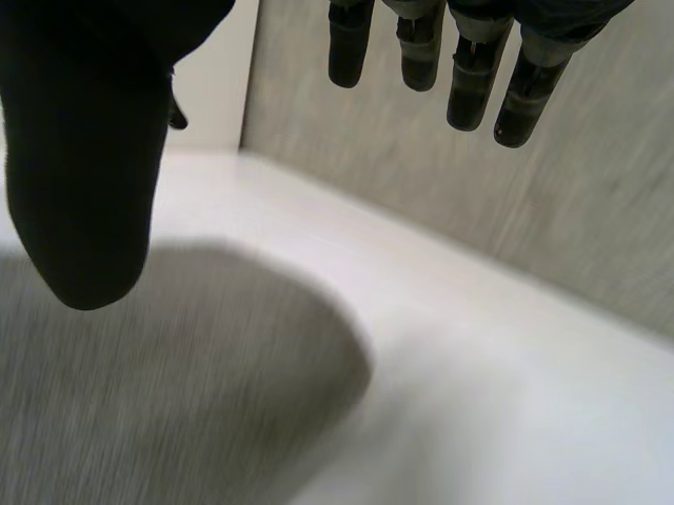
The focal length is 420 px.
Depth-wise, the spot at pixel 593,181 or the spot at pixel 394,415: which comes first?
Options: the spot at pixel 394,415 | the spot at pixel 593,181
the spot at pixel 394,415
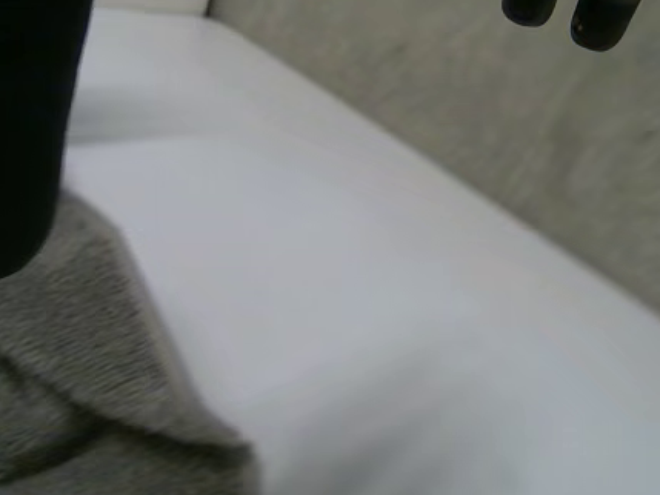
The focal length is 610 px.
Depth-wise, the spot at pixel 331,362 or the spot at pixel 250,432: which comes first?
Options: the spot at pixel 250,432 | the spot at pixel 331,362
the spot at pixel 250,432
